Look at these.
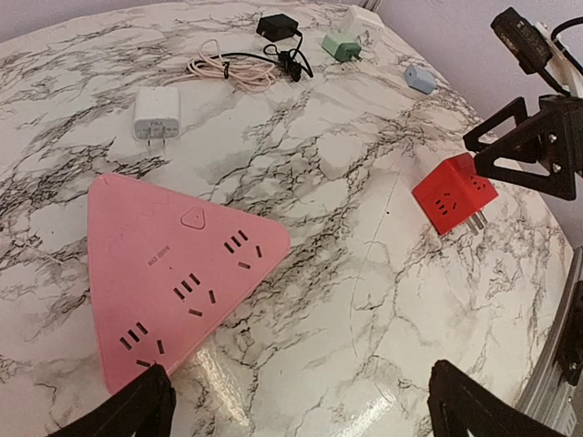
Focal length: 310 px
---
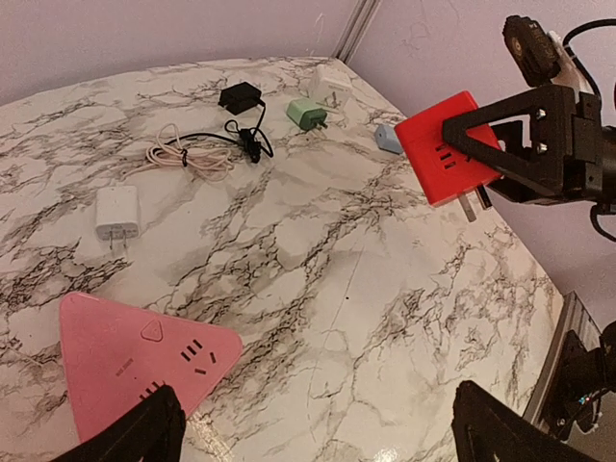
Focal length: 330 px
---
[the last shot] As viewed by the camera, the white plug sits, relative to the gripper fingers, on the left.
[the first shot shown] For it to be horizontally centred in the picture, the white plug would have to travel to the right.
